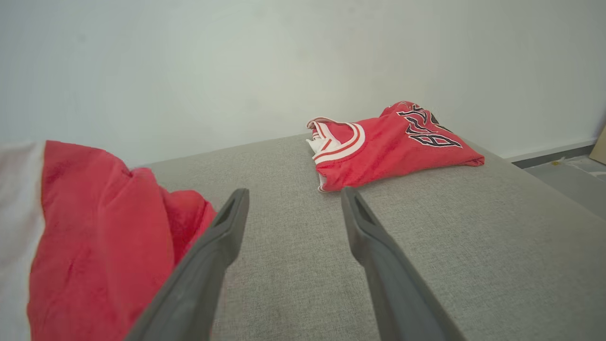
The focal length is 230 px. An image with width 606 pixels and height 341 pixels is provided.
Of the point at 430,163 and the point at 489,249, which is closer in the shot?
the point at 489,249

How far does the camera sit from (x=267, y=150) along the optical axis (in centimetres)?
39.5

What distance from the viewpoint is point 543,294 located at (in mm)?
150

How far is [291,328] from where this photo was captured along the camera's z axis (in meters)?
0.16

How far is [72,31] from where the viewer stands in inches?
17.28

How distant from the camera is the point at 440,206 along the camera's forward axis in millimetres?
232

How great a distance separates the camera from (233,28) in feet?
1.58

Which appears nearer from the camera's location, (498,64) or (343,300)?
(343,300)

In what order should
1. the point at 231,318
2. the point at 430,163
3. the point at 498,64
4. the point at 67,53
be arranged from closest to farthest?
1. the point at 231,318
2. the point at 430,163
3. the point at 67,53
4. the point at 498,64

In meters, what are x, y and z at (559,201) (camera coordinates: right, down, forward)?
(0.267, 0.018, 0.226)

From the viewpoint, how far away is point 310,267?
0.19m

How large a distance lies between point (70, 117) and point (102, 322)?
614 mm

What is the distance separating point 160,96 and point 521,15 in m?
0.90

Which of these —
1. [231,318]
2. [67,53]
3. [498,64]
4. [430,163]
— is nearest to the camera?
[231,318]

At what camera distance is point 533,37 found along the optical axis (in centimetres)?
56.4

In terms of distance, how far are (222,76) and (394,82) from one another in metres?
0.42

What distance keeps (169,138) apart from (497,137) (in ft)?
3.13

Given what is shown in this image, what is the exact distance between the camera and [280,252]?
0.21 metres

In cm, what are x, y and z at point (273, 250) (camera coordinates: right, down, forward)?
(-2.8, 5.9, 20.9)

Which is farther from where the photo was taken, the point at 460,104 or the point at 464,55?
the point at 460,104

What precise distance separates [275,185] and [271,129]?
0.34 metres

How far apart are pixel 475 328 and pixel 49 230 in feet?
1.02

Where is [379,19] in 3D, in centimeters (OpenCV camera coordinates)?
(17.0, -37.5, 50.9)
